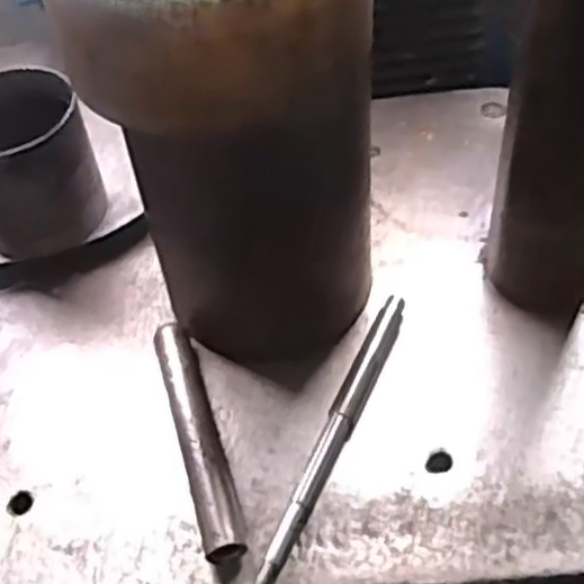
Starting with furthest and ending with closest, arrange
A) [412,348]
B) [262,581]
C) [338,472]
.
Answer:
[412,348] > [338,472] > [262,581]

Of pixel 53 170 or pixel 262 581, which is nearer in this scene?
pixel 262 581

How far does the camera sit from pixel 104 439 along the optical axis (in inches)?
18.31

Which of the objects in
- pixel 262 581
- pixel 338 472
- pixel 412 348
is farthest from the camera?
pixel 412 348

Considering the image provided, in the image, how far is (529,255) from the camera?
1.575 ft

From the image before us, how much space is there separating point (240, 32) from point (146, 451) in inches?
9.73

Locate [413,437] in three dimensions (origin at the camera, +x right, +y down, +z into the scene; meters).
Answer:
(0.066, 0.079, 0.459)

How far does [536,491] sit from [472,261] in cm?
15.7

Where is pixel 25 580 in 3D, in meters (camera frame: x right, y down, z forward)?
(-0.134, 0.143, 0.418)

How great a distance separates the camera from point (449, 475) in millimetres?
442

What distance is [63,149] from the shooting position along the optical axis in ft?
1.60

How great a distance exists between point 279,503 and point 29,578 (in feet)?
0.43

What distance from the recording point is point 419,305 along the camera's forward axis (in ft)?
1.70

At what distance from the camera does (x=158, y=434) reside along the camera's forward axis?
18.17 inches

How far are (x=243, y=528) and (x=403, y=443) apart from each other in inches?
3.93

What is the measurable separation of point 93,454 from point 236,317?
0.358 ft

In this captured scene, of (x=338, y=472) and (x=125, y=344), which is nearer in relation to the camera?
(x=338, y=472)

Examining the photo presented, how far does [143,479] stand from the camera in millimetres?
445

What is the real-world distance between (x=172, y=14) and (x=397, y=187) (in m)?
0.31

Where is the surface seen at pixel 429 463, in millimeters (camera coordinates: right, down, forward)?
(73, 91, 447)

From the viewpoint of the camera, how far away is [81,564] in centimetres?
42.0

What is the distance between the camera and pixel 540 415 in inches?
18.18
